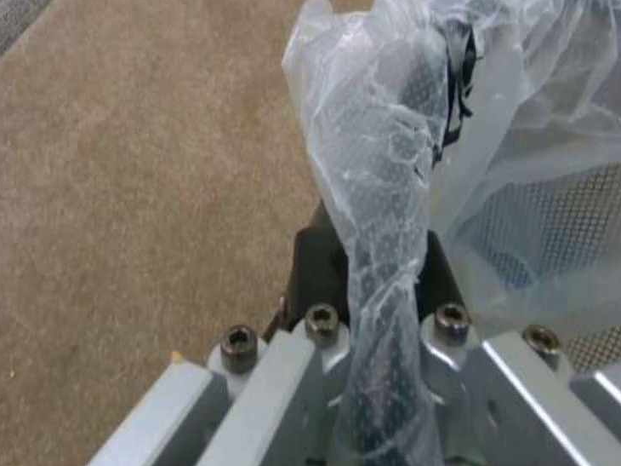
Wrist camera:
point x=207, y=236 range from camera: 44.6 centimetres
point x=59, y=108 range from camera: 46.4 centimetres
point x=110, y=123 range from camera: 47.7 centimetres
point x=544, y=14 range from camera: 12.9 centimetres
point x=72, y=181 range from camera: 42.7 centimetres
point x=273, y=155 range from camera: 53.5 centimetres
